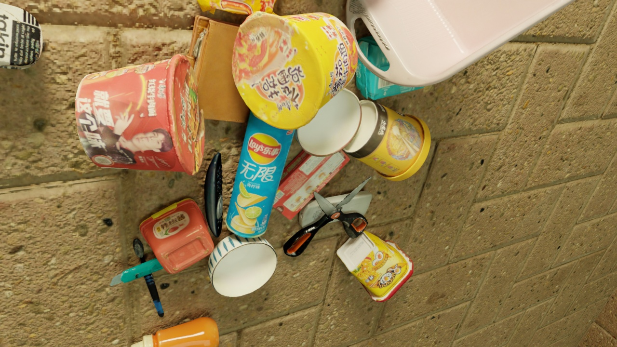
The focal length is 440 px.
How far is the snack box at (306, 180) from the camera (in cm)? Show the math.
Opposite edges: (343, 151), (281, 213)
Physical size across the line of sight ≈ 15.1 cm
Apparent size = √((343 - 281)² + (213 - 151)²) = 88 px
Depth = focal length × physical size / apparent size = 440 × 15.1 / 88 = 75.5 cm
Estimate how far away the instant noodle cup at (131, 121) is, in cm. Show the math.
Opposite edges: (75, 117), (204, 118)
Physical size across the line of sight ≈ 14.8 cm
Apparent size = √((204 - 75)² + (118 - 117)²) = 129 px
Depth = focal length × physical size / apparent size = 440 × 14.8 / 129 = 50.5 cm
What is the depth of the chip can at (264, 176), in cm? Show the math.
Opposite edges: (270, 125), (242, 237)
Physical size across the line of sight ≈ 17.2 cm
Apparent size = √((270 - 242)² + (237 - 125)²) = 115 px
Depth = focal length × physical size / apparent size = 440 × 17.2 / 115 = 65.8 cm
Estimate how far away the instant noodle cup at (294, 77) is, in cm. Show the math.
Opposite edges: (232, 65), (357, 65)
Physical size across the line of sight ≈ 15.9 cm
Apparent size = 357 - 232 = 125 px
Depth = focal length × physical size / apparent size = 440 × 15.9 / 125 = 56.0 cm
